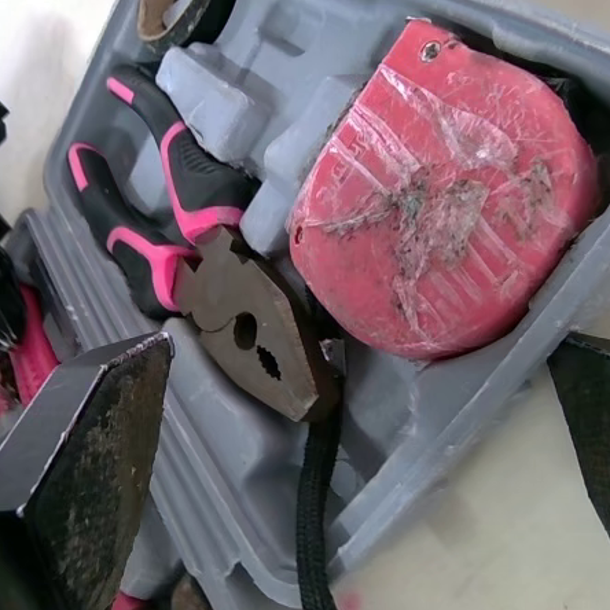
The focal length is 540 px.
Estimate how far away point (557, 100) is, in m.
0.082
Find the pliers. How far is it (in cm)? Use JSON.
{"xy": [209, 249], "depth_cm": 14.1}
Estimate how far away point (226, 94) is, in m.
0.143
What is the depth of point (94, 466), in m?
0.066
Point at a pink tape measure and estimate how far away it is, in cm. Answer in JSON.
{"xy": [444, 220], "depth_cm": 9.0}
